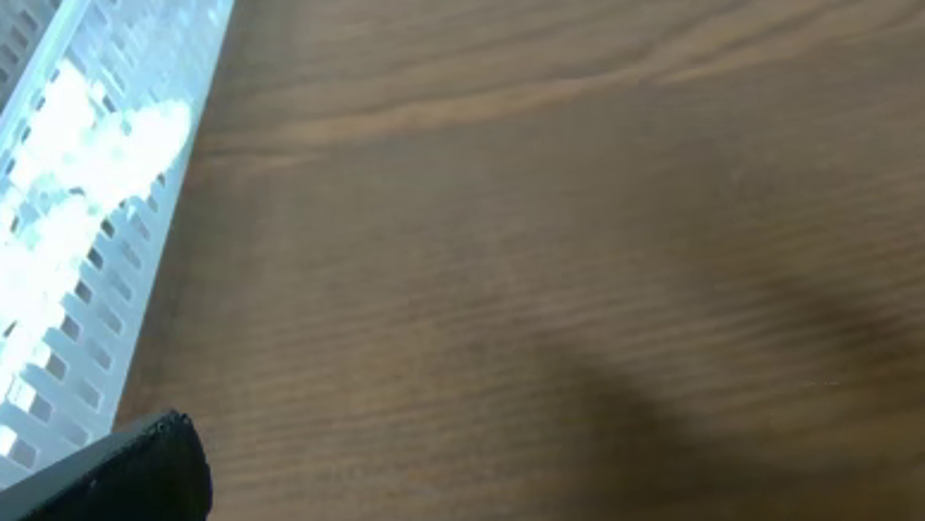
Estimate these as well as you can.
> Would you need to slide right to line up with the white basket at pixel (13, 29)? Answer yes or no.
no
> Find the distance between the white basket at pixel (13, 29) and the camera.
389 mm
